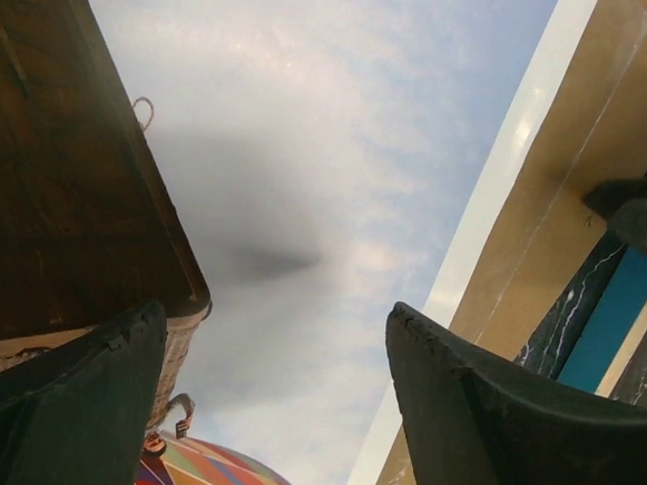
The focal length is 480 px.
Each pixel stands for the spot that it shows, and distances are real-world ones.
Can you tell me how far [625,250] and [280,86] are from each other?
202 millimetres

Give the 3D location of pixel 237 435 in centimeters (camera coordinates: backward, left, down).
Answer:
(-17.7, 3.2, 7.3)

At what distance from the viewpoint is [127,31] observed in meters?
0.117

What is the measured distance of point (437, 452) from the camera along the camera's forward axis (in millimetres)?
102

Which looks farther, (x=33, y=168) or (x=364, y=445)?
(x=364, y=445)

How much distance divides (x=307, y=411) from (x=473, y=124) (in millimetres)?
124

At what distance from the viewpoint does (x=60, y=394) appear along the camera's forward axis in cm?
7.6

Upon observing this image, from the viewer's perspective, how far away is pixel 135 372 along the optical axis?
11.5 centimetres

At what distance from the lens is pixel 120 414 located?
0.105m

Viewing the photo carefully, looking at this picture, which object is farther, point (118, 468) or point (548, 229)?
point (548, 229)

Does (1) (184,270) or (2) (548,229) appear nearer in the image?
(1) (184,270)

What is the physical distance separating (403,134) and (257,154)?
0.051 meters

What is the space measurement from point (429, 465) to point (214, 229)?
3.40 inches

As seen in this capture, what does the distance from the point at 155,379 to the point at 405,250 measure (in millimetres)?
98

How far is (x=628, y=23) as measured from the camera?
19.2cm

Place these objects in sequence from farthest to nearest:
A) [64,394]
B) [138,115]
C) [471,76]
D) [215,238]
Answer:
1. [471,76]
2. [215,238]
3. [138,115]
4. [64,394]

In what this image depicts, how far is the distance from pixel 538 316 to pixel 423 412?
5.66 inches

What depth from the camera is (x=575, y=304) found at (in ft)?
0.807

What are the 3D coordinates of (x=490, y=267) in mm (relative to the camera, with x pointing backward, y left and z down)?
(-206, -69, 10)

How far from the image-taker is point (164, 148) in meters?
0.130

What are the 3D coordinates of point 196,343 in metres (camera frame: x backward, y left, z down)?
(-0.155, 0.042, 0.033)

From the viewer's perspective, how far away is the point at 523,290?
221 mm

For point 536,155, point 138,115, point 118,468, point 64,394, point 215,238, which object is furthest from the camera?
point 536,155
